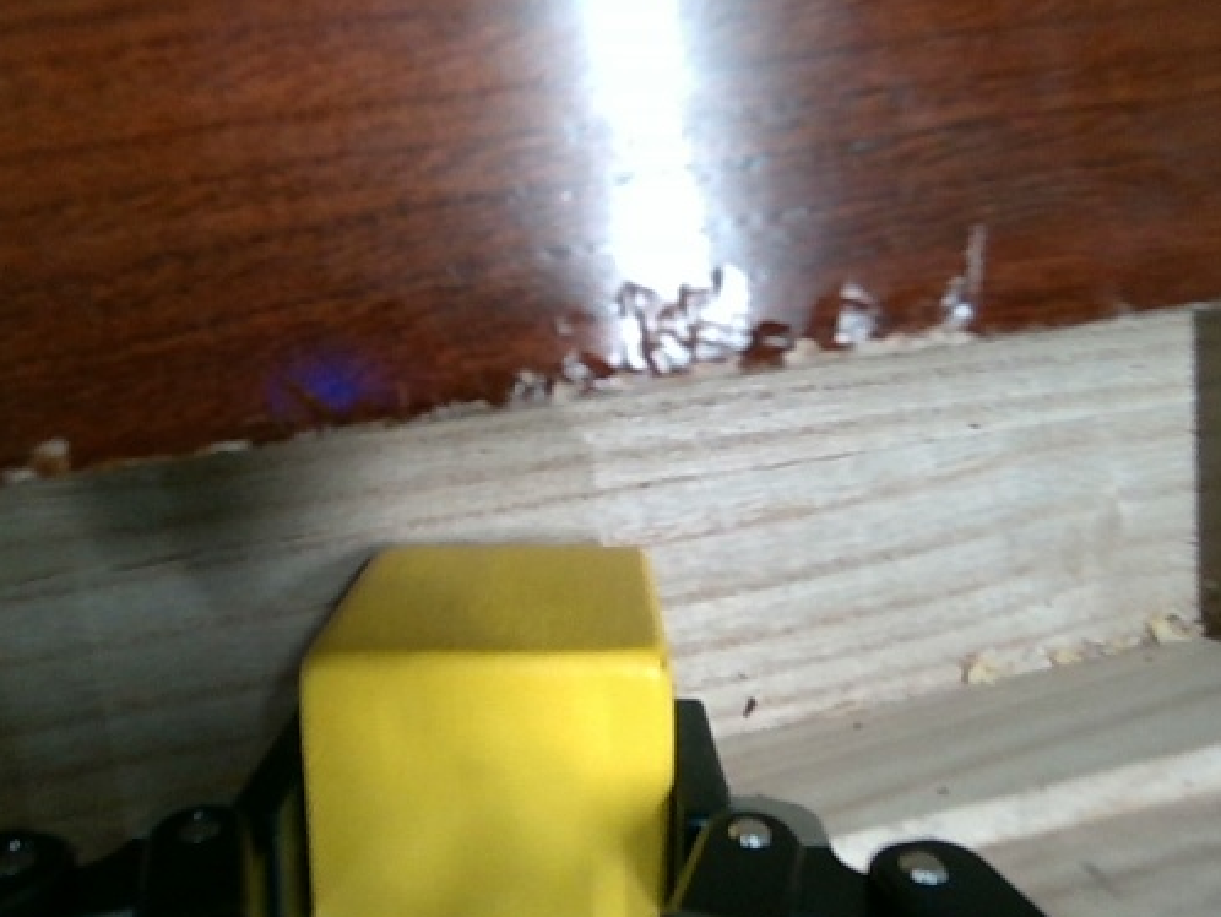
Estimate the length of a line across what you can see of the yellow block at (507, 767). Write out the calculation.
True size ≈ 4.9 cm
Endpoints: (305, 767), (673, 767)
Size in the image = 673 - 305 = 368 px
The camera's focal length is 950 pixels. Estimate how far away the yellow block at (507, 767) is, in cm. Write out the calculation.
Depth = focal length * true size / size in the image = 950 * 4.9 / 368 = 12.6 cm
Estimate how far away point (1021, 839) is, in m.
0.162
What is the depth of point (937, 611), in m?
0.199
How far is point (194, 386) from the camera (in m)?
0.085
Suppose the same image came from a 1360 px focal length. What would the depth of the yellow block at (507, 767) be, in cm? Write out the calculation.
Depth = focal length * true size / size in the image = 1360 * 4.9 / 368 = 18.1 cm
